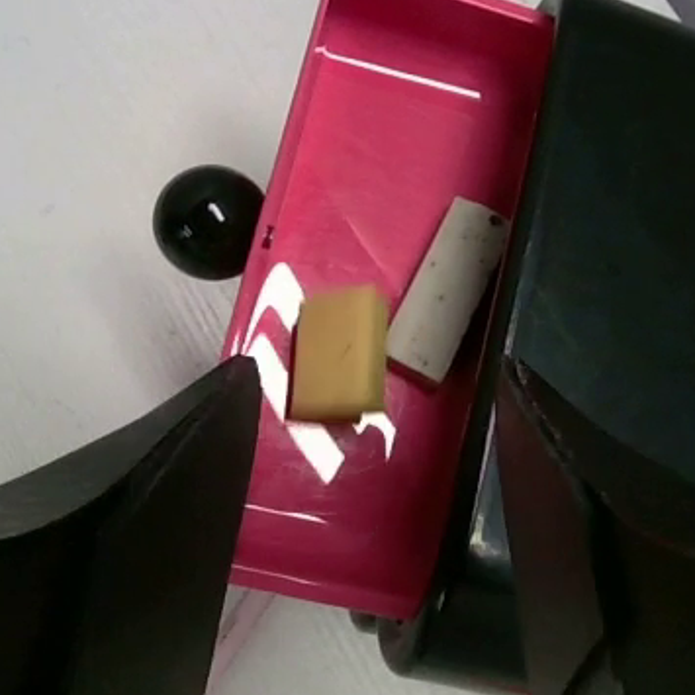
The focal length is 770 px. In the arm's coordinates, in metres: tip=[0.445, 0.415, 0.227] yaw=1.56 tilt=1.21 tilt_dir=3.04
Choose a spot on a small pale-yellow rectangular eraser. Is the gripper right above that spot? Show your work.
Small pale-yellow rectangular eraser: at (339, 335)
Where the gripper would land: (341, 413)
Gap right in the image ≈ 0.000 m
Gap up in the image ≈ 0.021 m
Image right, in the arm's axes = (cos(yaw), sin(yaw)) = (cos(1.56), sin(1.56)) = (0.011, 1.000)
Image up, in the arm's axes = (-sin(yaw), cos(yaw)) = (-1.000, 0.011)
Move = gap right * image right + gap up * image up = 0.000 * (0.011, 1.000) + 0.021 * (-1.000, 0.011) = (-0.021, 0.000) m
Goal = tip + move = (0.445, 0.415) + (-0.021, 0.000) = (0.424, 0.415) m
Length of the move = sqrt((-0.021)^2 + 0.000^2) = 0.021 m
Lined up (within 0.02 m)? 0.021 >= 0.02, so no
